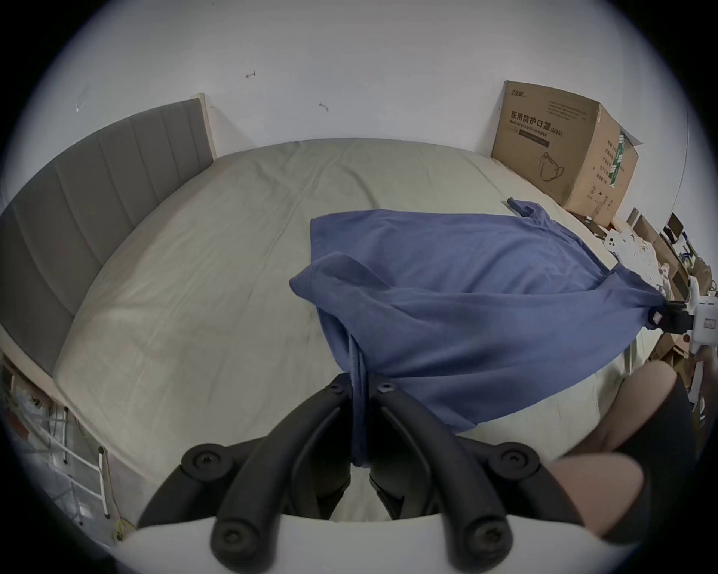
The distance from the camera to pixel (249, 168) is 22 inches.
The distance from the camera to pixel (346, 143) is 30 inches.
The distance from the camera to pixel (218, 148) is 31 inches.
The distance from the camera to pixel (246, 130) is 30 inches.
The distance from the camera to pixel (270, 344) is 7 inches.
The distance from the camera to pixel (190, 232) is 13 inches.
